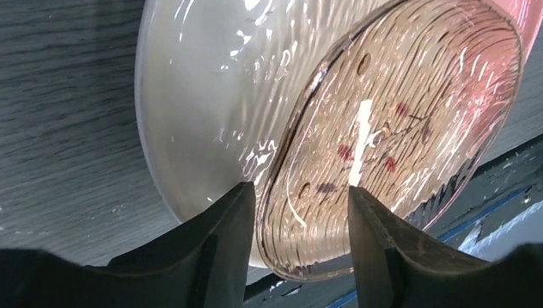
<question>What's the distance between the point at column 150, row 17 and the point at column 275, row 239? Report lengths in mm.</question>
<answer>110 mm</answer>
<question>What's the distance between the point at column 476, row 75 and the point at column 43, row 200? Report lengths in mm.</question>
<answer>201 mm</answer>
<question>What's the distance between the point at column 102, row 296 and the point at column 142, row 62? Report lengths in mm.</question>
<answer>72 mm</answer>
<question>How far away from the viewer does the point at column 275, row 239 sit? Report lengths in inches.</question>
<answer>6.8 in</answer>
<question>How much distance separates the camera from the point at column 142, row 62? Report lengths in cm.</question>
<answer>10.4 cm</answer>
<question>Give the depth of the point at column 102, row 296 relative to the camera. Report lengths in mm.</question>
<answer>48 mm</answer>
